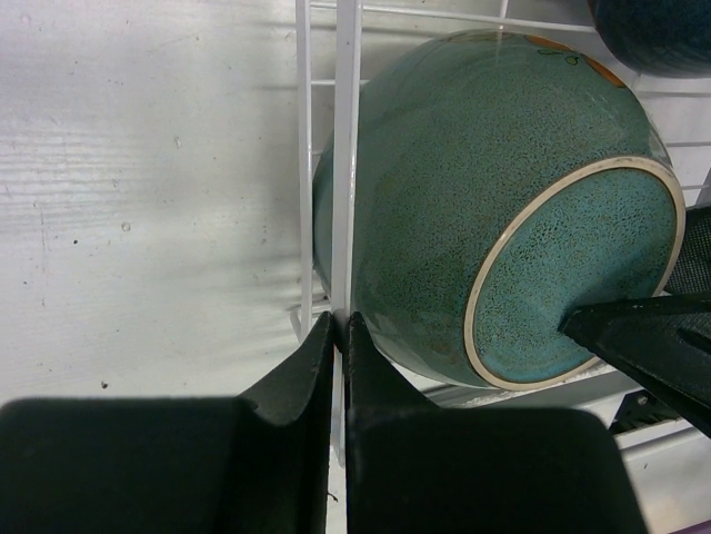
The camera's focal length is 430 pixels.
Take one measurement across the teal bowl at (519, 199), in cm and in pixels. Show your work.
True size ≈ 12.8 cm
Edge pixels: (511, 389), (527, 35)
Apparent size = √((527 - 511)² + (389 - 35)²) = 354 px
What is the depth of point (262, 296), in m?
0.245
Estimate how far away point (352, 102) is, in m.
0.112
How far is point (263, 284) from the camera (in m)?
0.242
